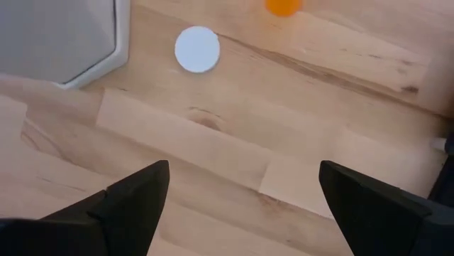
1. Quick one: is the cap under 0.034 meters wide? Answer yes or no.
No.
